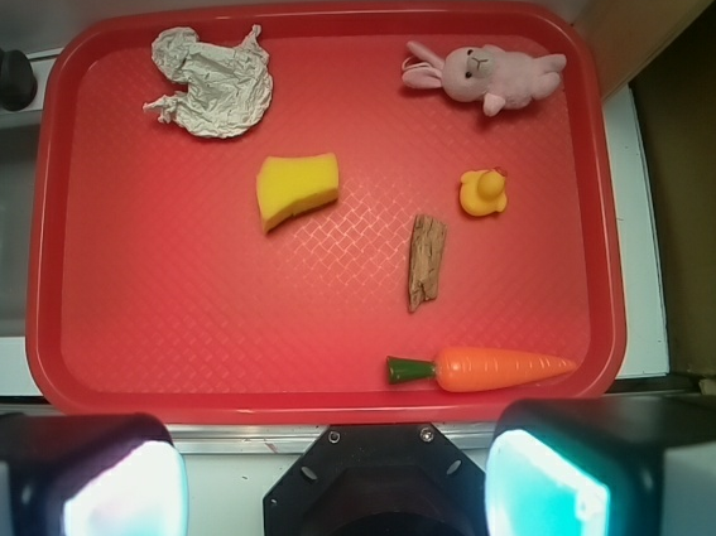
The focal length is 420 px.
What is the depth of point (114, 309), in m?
0.295
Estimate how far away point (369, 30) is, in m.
0.315
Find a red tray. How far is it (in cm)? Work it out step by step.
Position in the image: (318, 371)
Edge pixels: (35, 216), (611, 209)
Size in the image = √((611 - 35)² + (216 - 209)²) = 576 px
Physical size ≈ 41.1 cm
Depth = focal length · physical size / size in the image = 420 · 41.1 / 576 = 30.0 cm
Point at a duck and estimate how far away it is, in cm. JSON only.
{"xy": [481, 193], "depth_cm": 28.2}
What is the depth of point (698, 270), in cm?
26.2
